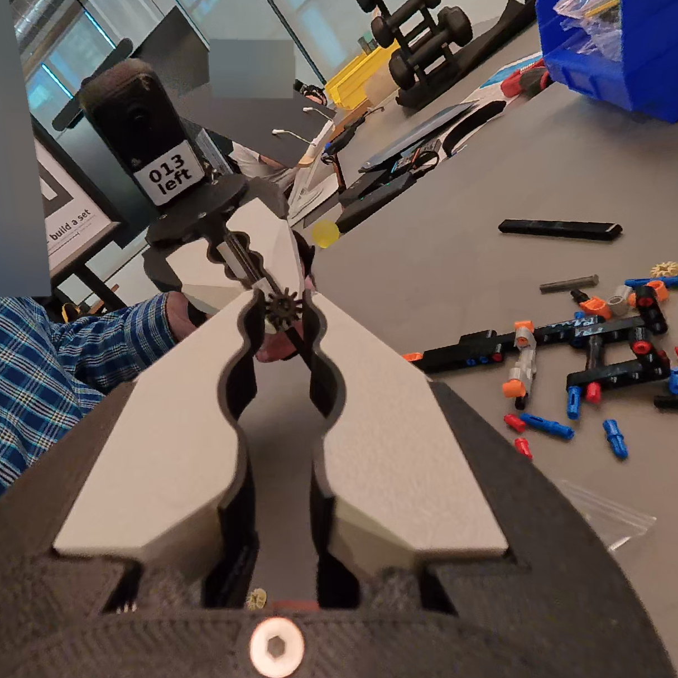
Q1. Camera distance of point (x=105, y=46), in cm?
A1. 412

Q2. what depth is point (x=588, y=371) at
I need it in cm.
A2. 22

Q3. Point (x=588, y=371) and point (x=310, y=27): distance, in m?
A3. 5.22

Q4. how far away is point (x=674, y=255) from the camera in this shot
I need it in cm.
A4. 26

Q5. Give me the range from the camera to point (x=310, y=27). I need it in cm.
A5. 441

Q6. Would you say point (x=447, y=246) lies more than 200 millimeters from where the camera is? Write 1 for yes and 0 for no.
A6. 1

